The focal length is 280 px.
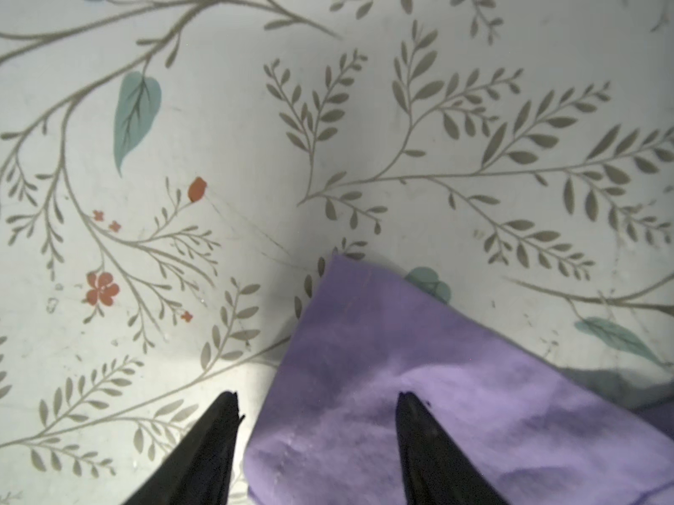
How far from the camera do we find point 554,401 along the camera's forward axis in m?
0.116

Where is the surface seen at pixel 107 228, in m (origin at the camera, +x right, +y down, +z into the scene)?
(-0.084, -0.008, 0.098)

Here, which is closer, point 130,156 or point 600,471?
point 130,156

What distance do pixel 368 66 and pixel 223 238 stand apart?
2.98 inches

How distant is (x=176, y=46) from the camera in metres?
0.091

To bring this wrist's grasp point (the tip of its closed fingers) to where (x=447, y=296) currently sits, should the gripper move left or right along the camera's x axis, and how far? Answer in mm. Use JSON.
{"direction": "right", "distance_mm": 48}

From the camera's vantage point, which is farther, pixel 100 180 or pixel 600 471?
pixel 600 471

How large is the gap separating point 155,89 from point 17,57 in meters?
0.047

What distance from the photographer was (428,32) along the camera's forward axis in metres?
0.096

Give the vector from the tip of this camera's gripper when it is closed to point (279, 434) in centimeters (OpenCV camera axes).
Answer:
(-1.6, 1.8, 1.6)

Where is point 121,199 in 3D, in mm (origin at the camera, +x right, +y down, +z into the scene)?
(-78, -18, 97)

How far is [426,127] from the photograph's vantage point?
0.100 m

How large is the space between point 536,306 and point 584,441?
5.2 cm

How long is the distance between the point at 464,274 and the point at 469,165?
0.037 m

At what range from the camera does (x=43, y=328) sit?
10.1cm

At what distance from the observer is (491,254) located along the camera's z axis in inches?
4.28

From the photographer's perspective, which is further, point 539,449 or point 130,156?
point 539,449

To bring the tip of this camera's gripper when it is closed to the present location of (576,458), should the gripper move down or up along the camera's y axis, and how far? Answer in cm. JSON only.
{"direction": "down", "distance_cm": 2.6}

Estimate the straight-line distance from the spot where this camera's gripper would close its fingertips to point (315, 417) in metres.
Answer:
0.020

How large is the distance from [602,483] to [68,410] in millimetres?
211

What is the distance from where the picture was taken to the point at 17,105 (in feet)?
0.295

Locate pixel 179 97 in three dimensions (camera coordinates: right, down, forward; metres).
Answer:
(-0.054, -0.050, 0.093)

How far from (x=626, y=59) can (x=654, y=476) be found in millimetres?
144

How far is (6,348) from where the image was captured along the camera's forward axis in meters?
0.102

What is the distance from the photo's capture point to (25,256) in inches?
3.83
